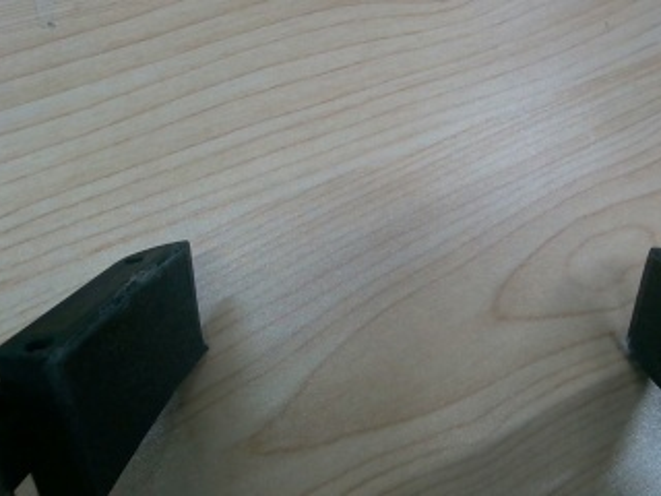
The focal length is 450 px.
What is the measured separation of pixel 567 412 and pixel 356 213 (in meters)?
0.063

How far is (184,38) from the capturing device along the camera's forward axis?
0.138 metres

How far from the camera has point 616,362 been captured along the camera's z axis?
8.9 cm

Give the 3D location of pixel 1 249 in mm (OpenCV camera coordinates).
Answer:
(-77, 0, 112)

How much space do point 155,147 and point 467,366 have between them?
0.310 feet

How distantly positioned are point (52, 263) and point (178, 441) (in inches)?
2.04

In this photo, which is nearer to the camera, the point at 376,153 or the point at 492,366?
the point at 492,366

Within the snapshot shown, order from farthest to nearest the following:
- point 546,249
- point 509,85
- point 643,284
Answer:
point 509,85 > point 546,249 > point 643,284

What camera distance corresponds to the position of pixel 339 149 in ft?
0.383

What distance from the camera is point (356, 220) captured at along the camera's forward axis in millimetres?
108

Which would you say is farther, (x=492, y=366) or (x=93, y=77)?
(x=93, y=77)

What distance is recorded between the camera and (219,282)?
0.104m

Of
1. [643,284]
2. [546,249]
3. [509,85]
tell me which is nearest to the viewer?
[643,284]

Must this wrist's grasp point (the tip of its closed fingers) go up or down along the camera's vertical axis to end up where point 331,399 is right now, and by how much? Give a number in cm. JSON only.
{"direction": "down", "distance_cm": 2.3}

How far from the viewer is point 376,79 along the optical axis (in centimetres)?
12.6

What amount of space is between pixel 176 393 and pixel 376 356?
42 millimetres

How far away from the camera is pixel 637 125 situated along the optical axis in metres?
0.114

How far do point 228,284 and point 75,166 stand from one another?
5.4 centimetres

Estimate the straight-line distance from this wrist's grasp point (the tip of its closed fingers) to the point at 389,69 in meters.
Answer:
0.061

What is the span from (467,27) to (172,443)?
0.442 feet

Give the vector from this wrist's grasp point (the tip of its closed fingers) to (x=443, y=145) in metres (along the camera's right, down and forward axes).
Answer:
(0.009, -0.034, 0.003)

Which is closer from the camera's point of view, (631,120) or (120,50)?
(631,120)

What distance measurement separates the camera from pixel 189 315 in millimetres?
83

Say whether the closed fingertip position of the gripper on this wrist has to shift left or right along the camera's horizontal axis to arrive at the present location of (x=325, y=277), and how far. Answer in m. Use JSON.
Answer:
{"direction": "left", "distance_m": 0.021}

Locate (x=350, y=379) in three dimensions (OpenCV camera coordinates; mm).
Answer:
(4, 27, 92)

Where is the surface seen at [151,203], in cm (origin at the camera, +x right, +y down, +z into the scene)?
(-4.3, -1.1, 11.4)

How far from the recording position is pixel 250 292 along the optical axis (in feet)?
0.335
